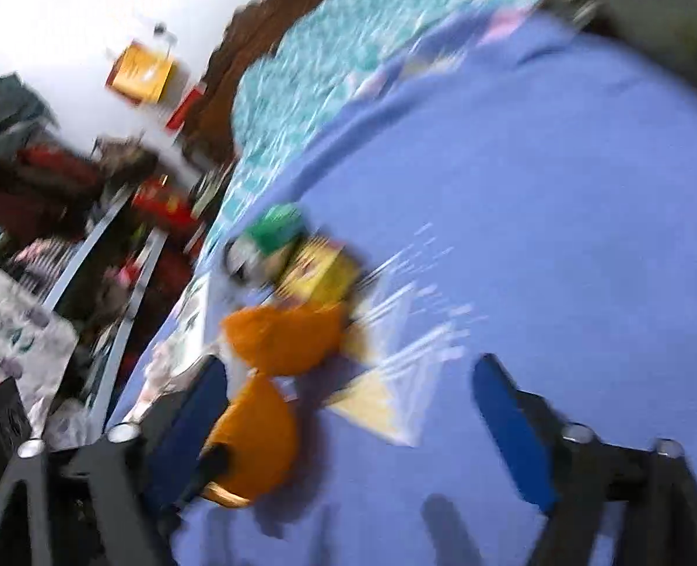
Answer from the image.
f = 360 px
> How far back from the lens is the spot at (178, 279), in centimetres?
That's 203.1 centimetres.
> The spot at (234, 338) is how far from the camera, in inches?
8.3 inches or so.
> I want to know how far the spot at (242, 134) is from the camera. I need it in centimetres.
Looks like 176.2 centimetres.
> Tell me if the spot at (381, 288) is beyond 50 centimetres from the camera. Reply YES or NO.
NO
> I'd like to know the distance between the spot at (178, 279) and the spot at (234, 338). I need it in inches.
The distance is about 81.2 inches.
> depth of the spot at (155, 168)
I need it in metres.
Depth: 2.092 metres.
